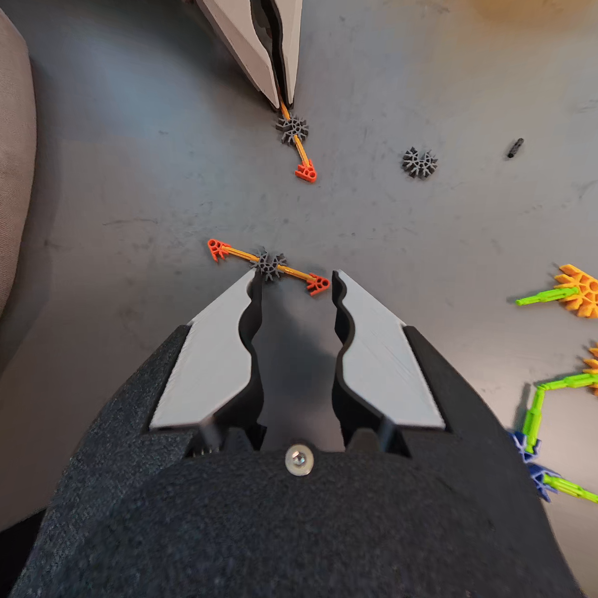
quick q: the spot at (438, 90) farther from cam than the spot at (14, 533)? (yes/no) -> Yes.
dist the spot at (585, 354) to the spot at (438, 90), in centimetres? -> Approximately 20.0 centimetres.
Judging by depth only, is the spot at (85, 89) nearer to the viewer than the spot at (547, 510)? (yes/no) -> No.
How far is the spot at (136, 123) away from the spot at (85, 89), in centimetres? -> Approximately 4.7 centimetres.
